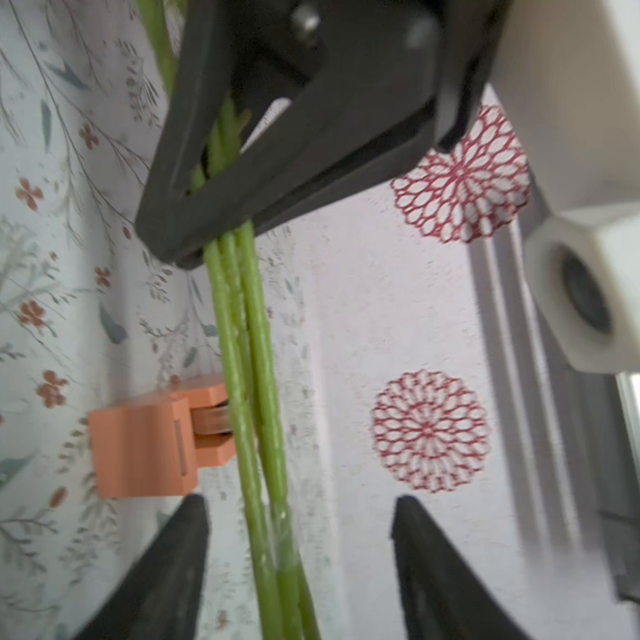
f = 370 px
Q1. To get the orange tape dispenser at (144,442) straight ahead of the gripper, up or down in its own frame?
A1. down

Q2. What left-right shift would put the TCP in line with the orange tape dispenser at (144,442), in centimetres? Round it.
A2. 8 centimetres to the left

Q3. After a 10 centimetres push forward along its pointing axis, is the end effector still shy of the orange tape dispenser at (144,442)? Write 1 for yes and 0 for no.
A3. 0

